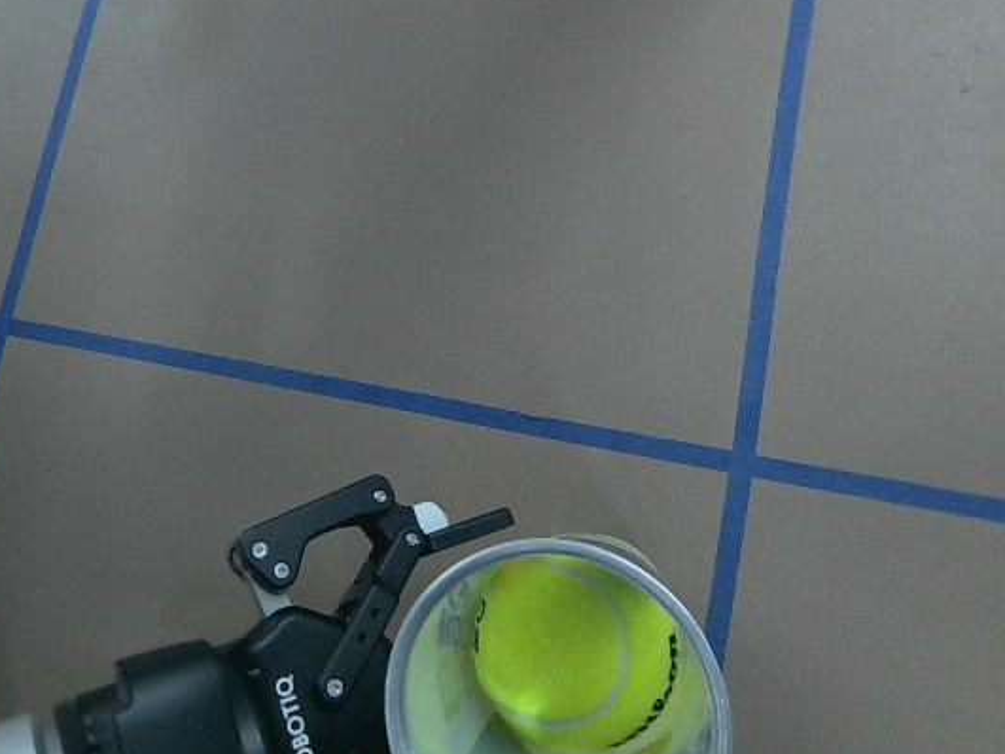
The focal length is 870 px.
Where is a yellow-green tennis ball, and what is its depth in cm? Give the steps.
Location: (574, 645)
Edges: (476, 655), (676, 655)
Size in the image = 676 − 476 = 200 px
True size ≈ 6.3 cm
Depth = focal length × true size ÷ size in the image = 870 × 6.3 ÷ 200 = 27.4 cm
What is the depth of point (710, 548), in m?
0.39
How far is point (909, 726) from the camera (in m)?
0.36
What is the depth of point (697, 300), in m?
0.41
